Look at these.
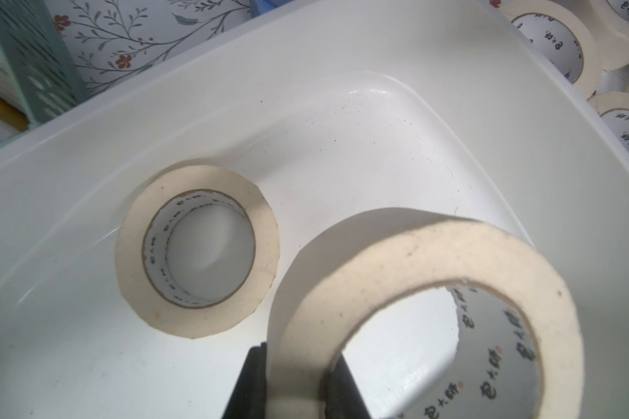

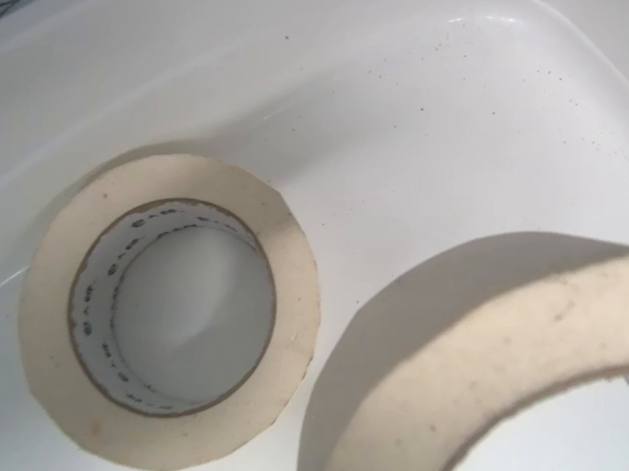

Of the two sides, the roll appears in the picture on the left.
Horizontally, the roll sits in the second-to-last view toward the left.
